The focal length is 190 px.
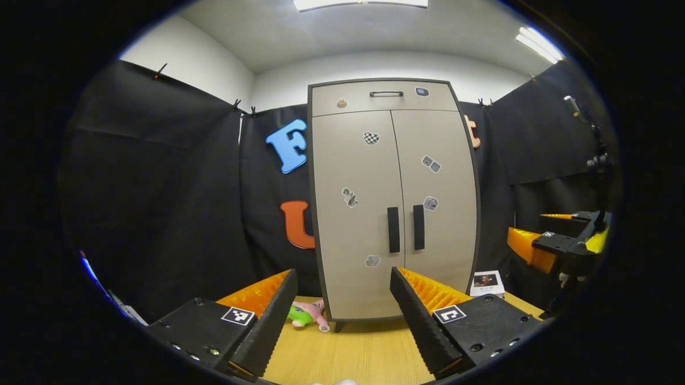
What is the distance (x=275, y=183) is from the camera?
1.009 meters

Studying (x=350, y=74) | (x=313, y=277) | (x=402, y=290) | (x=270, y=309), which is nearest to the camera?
(x=270, y=309)

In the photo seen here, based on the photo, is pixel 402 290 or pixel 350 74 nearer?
pixel 402 290

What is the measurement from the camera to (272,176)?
1.012 metres

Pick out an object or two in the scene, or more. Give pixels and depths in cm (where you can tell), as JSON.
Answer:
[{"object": "floor", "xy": [354, 356]}, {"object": "shoe cabinet", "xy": [392, 201], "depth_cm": 50.2}]

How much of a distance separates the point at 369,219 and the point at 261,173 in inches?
30.68

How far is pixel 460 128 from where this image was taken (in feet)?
1.622

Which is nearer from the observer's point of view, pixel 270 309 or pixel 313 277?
pixel 270 309

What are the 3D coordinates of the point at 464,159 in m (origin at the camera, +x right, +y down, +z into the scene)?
(0.392, -0.120, 0.492)

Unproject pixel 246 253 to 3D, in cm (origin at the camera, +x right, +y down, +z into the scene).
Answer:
(-56.4, 40.5, 93.3)

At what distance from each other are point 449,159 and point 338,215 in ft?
1.292

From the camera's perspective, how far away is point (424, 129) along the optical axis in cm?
50.3

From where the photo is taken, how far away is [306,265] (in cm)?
97.6

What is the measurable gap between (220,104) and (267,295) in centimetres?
116.0

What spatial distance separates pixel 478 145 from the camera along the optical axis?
0.847 meters

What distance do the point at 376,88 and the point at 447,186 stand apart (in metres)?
0.426

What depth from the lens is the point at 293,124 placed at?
1015 millimetres

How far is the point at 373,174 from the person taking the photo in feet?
1.662
